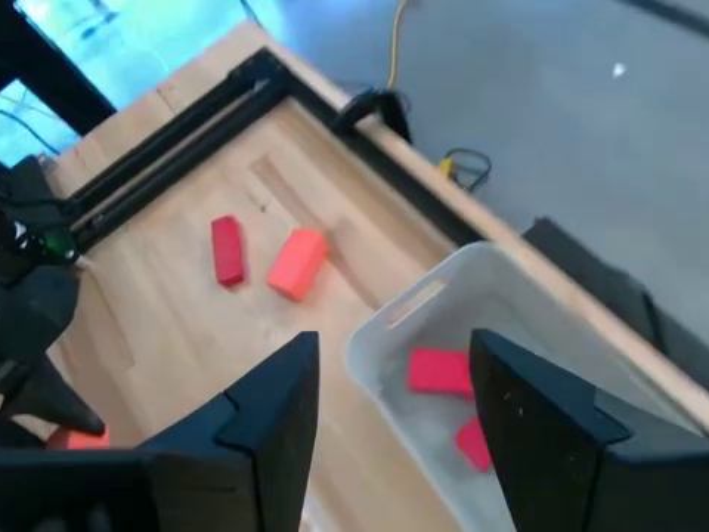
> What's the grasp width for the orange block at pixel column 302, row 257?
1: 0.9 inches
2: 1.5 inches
2
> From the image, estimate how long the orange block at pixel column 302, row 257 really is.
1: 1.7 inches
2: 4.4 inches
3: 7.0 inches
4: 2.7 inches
4
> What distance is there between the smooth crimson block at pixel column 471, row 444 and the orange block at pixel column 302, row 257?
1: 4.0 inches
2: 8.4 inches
2
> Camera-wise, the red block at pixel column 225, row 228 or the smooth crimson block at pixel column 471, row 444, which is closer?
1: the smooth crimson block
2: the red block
1
